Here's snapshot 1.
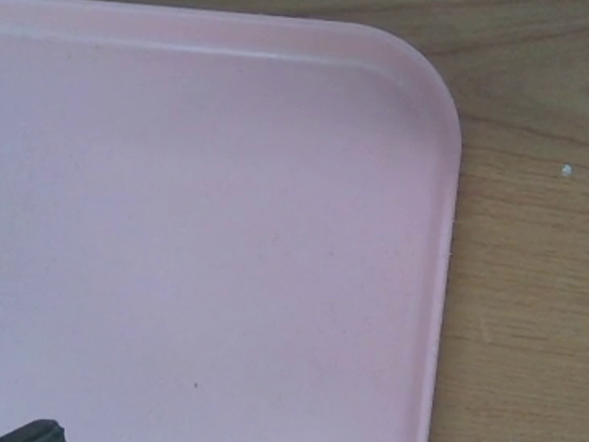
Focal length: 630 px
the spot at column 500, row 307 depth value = 178mm.
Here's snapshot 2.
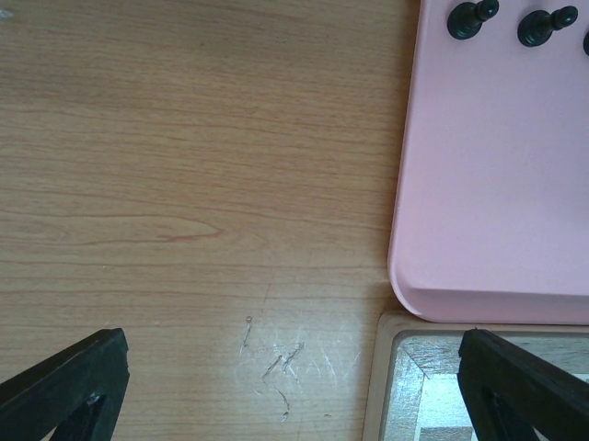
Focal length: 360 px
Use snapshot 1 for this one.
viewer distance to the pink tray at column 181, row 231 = 195mm.
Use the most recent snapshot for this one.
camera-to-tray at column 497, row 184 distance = 190mm.
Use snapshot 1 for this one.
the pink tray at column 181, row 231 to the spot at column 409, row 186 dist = 69mm.
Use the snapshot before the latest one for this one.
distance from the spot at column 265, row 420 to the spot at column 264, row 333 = 25mm.
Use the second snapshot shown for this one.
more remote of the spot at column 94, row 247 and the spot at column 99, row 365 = The spot at column 94, row 247.
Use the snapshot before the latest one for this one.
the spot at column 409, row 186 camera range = 184mm.
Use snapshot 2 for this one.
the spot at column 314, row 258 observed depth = 191mm.
